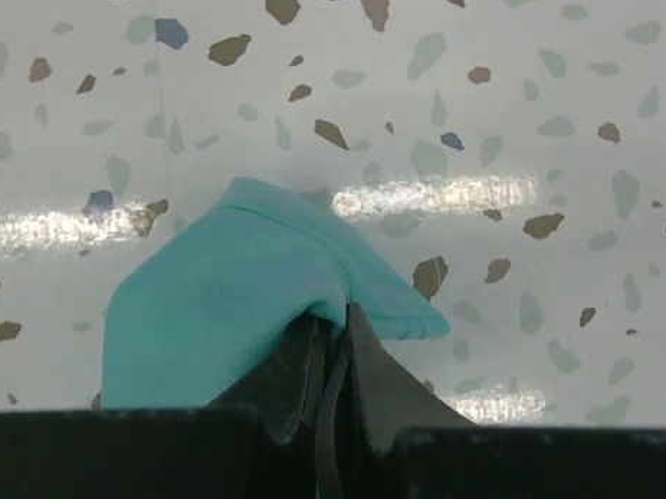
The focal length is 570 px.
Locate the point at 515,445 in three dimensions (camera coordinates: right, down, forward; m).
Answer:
(0.011, 0.011, 0.032)

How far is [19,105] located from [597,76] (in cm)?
25.6

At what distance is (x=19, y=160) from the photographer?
243 mm

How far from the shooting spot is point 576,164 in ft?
0.842

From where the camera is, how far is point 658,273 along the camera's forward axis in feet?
0.861

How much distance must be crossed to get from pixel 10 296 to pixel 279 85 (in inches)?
5.88

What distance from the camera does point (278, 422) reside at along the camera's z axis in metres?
0.073

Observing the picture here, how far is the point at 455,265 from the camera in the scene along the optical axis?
0.257m

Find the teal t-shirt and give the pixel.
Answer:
[226,282]

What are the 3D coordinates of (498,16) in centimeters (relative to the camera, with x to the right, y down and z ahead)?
(7.4, -10.4, 25.0)

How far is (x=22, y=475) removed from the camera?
3.2 centimetres

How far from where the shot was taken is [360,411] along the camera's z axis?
0.255 ft

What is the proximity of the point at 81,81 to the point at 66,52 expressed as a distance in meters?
0.013

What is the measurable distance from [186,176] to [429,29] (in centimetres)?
12.5

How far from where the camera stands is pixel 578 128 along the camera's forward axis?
10.07 inches
